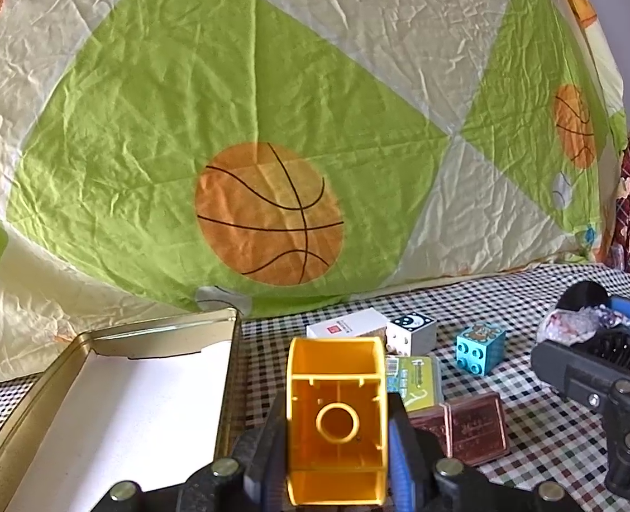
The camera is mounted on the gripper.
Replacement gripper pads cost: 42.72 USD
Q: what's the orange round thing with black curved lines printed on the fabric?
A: It's a picture of a basketball.
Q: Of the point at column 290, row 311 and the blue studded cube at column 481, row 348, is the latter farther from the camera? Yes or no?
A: No.
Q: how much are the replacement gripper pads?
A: 42.72 USD
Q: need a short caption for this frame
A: A gripper holds a hollow yellow block over a checkered cloth with small boxes and an open tin.
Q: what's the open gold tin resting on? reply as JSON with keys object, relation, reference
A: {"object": "open gold tin", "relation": "on", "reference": "checkered cloth"}
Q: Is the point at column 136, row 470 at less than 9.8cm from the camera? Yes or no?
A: No.
